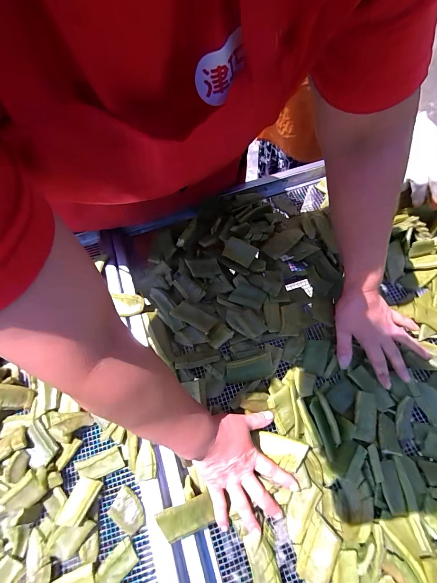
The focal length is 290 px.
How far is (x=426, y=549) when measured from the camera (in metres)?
0.327

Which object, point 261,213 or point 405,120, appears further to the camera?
point 261,213

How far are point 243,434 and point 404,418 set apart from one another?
23.1 centimetres

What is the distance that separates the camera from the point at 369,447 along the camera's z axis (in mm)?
376

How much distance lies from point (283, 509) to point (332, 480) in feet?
0.248

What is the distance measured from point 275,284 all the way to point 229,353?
13.4 cm

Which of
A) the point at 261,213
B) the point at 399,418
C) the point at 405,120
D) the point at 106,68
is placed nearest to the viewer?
the point at 106,68

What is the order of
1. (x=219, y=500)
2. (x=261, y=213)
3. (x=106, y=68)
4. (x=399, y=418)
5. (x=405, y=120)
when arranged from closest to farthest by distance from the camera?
(x=106, y=68)
(x=405, y=120)
(x=219, y=500)
(x=399, y=418)
(x=261, y=213)

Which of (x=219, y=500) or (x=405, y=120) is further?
(x=219, y=500)

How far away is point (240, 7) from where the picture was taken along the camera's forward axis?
15.8 centimetres

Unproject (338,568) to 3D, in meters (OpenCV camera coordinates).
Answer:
(0.142, 0.327, 0.339)

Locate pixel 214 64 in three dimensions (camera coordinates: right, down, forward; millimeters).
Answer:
(-2, -142, 179)

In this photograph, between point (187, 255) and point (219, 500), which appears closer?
point (219, 500)

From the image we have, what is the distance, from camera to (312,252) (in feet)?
1.634

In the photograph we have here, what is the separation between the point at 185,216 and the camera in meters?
0.535

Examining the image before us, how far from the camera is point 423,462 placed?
0.376 meters

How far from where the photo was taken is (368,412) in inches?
15.73

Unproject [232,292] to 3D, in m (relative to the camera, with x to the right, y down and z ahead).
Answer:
(0.024, 0.001, 0.481)

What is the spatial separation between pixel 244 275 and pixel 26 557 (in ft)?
1.556

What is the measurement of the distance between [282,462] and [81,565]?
275 millimetres

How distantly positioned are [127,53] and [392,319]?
427mm

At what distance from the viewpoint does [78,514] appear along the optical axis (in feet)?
1.163

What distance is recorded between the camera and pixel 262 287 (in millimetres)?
476
